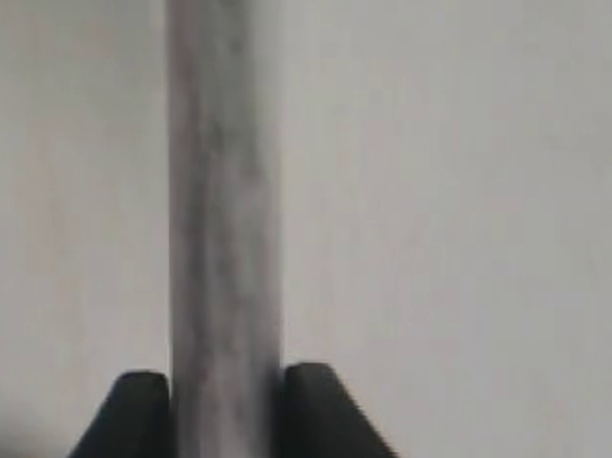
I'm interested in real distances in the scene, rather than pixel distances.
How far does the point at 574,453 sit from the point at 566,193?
0.061 meters

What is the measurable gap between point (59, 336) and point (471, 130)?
10.0 centimetres

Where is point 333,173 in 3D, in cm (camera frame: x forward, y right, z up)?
(19.9, 0.6, 1.1)

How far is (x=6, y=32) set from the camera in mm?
164

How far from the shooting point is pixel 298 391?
10.9cm

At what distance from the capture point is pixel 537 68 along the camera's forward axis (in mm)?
221

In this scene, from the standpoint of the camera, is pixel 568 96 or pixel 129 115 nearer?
pixel 129 115

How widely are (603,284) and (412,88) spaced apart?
7.0 centimetres

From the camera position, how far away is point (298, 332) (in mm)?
199

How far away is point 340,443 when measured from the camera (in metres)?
0.097

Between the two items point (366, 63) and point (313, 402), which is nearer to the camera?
point (313, 402)

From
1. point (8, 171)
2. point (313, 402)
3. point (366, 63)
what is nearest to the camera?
point (313, 402)

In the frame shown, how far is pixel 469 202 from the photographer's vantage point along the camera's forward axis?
8.49 inches

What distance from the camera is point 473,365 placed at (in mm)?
220

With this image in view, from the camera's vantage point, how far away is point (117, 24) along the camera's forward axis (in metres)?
0.173

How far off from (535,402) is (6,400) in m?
0.121

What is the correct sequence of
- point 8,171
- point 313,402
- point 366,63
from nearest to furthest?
point 313,402, point 8,171, point 366,63

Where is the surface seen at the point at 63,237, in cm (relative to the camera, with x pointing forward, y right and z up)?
(17.3, -4.5, -0.2)

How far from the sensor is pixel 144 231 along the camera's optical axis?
0.592 feet

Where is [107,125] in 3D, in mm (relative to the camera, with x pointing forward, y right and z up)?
(175, -37, 19)

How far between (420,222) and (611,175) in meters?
0.054

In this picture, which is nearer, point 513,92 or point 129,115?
point 129,115
